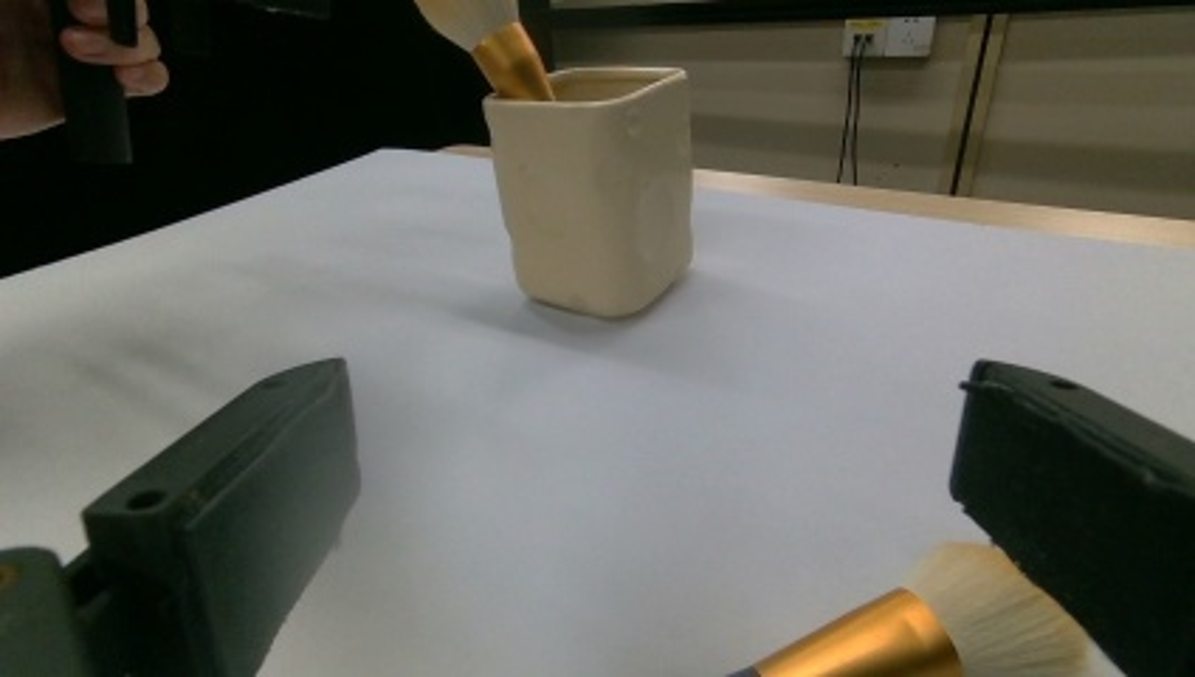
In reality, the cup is 97 mm wide.
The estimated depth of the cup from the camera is 262 mm.
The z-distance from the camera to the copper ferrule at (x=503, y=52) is 284 mm.
